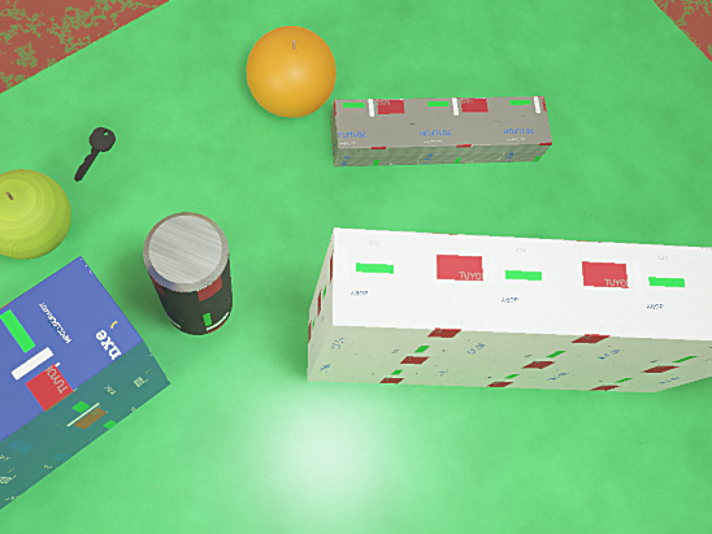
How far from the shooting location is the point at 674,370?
532 millimetres

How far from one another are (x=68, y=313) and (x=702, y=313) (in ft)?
1.181

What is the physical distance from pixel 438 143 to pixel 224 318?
0.225 metres

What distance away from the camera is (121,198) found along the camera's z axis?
618 mm

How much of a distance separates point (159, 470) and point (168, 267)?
0.178 meters

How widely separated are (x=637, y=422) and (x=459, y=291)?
277 millimetres

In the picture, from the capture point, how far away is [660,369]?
528mm

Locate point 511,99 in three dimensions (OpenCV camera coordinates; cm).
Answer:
(13.1, -14.2, 65.2)

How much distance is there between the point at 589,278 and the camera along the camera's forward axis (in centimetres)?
44.0

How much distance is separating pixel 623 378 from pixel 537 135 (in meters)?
0.212

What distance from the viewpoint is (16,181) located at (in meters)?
0.548

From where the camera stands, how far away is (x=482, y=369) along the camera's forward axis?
1.760 feet

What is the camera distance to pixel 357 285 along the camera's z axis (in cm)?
42.1

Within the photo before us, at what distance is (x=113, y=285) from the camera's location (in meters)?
0.596

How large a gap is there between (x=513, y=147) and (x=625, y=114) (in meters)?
0.134

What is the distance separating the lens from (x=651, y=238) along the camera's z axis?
0.670 metres

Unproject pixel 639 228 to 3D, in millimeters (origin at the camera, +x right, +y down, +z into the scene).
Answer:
(246, -34, 672)

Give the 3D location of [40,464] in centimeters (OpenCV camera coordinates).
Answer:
(-21.1, 13.2, 50.6)
